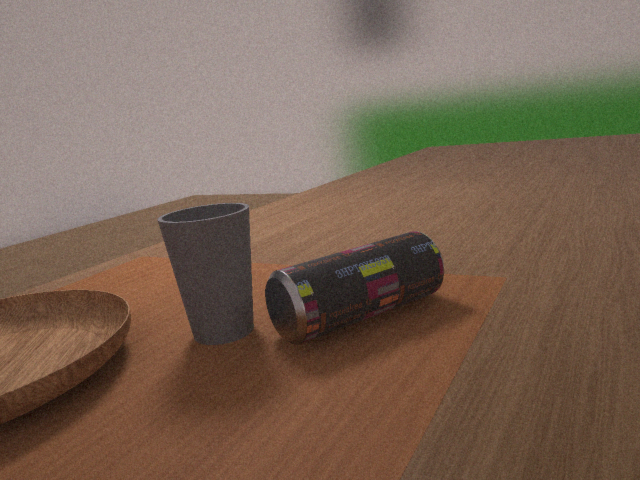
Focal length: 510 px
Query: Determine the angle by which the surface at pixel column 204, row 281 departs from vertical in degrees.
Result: 6
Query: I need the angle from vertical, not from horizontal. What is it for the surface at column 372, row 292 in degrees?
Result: 3
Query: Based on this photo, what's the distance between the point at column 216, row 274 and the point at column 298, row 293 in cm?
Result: 6
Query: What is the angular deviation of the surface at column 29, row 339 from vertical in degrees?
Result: 90
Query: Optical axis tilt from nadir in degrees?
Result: 76
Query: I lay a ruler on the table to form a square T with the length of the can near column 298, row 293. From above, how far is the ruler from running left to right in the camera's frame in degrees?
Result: 59
